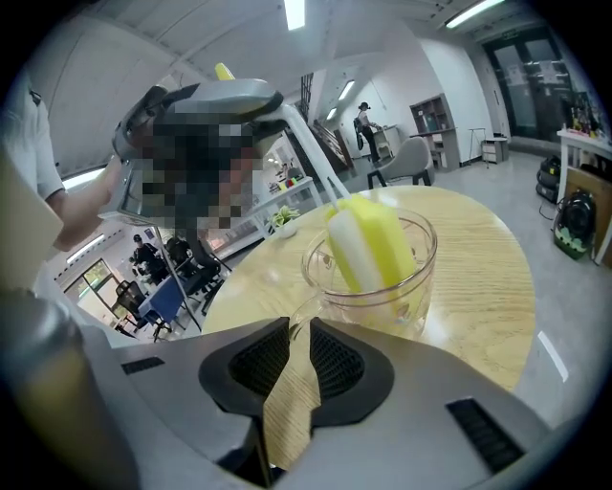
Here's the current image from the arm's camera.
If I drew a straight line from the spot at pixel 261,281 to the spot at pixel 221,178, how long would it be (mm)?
214

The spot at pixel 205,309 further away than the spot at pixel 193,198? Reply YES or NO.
YES

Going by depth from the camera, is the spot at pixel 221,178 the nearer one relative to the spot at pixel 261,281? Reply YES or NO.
YES

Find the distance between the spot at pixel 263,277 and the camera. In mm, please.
294

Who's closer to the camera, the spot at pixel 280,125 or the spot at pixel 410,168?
spot at pixel 280,125

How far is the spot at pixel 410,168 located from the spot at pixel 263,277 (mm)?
1208

